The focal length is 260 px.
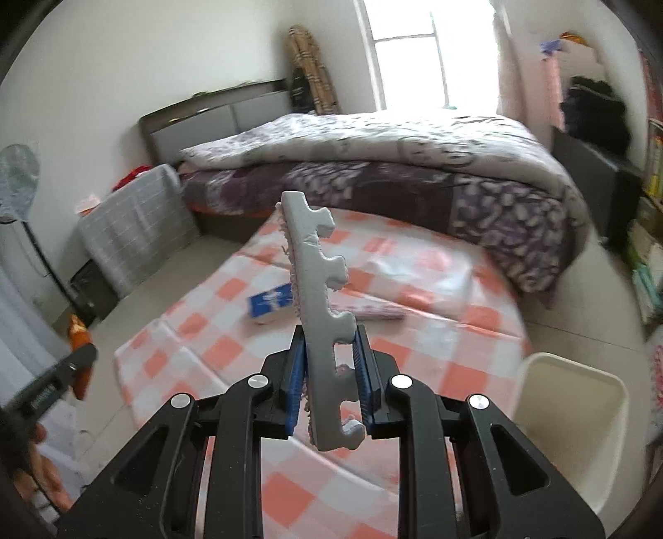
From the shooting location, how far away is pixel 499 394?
0.24 meters

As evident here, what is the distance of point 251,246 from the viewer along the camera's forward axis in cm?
62.5

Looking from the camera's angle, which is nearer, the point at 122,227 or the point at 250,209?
the point at 250,209

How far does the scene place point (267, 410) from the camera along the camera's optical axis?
2.69 inches

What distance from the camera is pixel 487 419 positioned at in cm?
5.3

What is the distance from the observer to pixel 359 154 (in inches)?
27.01

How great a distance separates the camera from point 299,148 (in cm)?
82.4

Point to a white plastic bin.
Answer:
(568, 419)

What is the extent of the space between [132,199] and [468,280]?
1508mm

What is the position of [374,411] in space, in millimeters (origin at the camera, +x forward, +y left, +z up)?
(68, -13, -42)

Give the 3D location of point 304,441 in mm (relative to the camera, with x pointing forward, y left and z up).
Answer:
(250, 32, -200)

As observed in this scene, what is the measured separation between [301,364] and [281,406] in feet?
0.08

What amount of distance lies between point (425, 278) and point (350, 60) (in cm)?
278.0

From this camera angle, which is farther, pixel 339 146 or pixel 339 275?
pixel 339 146

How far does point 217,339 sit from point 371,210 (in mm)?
458

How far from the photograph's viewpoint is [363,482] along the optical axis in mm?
201

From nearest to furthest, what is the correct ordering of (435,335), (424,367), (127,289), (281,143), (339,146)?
(424,367) → (435,335) → (339,146) → (281,143) → (127,289)

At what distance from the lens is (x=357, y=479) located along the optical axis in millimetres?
205
